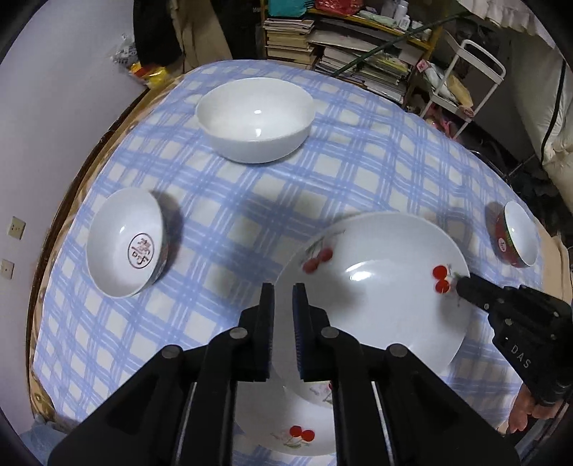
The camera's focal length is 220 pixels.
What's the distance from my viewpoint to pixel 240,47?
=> It's about 725 mm away.
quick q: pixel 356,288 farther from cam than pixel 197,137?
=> no
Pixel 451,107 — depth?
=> The camera is 524 mm from pixel 451,107.
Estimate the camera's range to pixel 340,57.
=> The camera is 691 mm from pixel 340,57.
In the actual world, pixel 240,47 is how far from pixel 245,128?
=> Close to 850 mm.
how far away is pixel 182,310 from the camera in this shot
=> I'd estimate 205 mm.
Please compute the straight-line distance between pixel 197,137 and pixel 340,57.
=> ~819 mm
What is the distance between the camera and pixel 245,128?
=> It's about 269 mm away.
